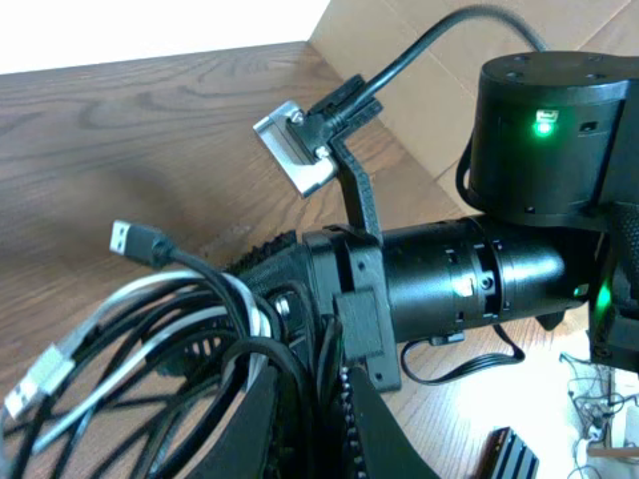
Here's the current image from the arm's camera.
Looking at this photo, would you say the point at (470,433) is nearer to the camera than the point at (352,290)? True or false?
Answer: False.
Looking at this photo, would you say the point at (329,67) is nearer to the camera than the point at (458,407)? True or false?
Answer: False.
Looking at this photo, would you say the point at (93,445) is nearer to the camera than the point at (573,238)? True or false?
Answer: False.
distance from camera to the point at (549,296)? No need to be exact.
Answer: 20 cm.
